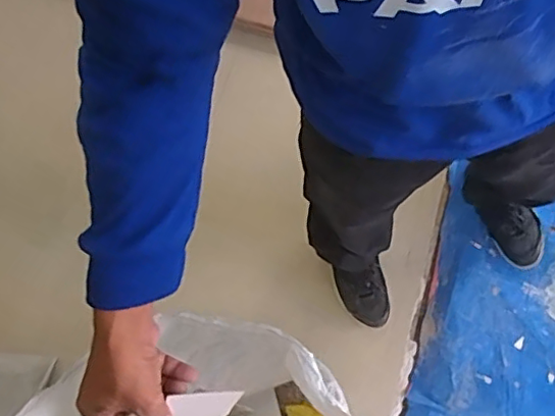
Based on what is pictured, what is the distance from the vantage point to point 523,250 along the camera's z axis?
133.8 centimetres

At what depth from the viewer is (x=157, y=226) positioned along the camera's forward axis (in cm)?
47.9

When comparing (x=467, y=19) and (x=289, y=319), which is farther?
(x=289, y=319)

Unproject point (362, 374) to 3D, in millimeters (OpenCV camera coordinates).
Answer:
(196, 379, 1368)

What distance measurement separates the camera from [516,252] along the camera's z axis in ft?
4.365

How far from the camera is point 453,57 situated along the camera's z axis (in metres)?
0.380

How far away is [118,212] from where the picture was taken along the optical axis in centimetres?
46.1

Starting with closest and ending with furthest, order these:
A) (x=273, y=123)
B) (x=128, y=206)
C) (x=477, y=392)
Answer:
(x=128, y=206) → (x=477, y=392) → (x=273, y=123)

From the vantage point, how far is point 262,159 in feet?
4.839

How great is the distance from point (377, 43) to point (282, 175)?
1.135 metres

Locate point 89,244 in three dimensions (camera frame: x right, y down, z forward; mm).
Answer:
(-149, 28, 481)

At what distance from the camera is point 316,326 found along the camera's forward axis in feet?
4.663

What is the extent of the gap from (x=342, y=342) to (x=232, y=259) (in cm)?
32.4

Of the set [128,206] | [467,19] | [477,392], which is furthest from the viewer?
[477,392]

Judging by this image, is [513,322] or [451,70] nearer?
[451,70]

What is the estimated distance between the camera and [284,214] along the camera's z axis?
58.83 inches

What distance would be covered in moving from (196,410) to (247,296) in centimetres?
80.9

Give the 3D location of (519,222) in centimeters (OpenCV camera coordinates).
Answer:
(56.1, 3.4, 134.2)

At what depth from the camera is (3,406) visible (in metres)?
1.348

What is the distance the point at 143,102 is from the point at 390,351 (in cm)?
110.3

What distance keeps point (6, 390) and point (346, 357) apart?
762 millimetres

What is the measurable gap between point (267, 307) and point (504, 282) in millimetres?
568

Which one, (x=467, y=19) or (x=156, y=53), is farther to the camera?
(x=156, y=53)
